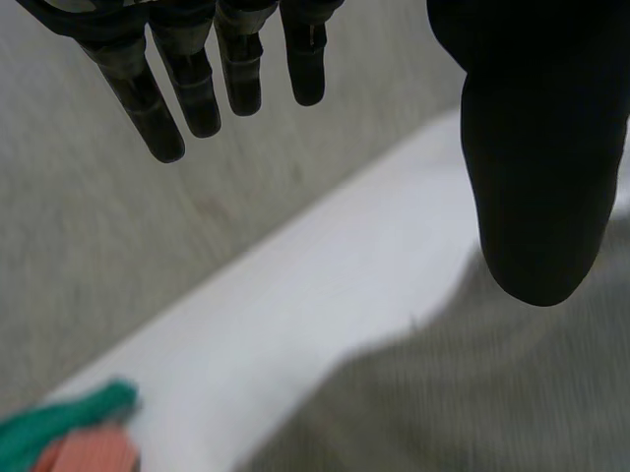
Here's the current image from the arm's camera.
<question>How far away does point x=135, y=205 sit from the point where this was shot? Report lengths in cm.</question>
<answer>60</answer>
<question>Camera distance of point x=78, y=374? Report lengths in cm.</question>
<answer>57</answer>
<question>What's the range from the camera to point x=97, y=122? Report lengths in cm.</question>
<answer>56</answer>
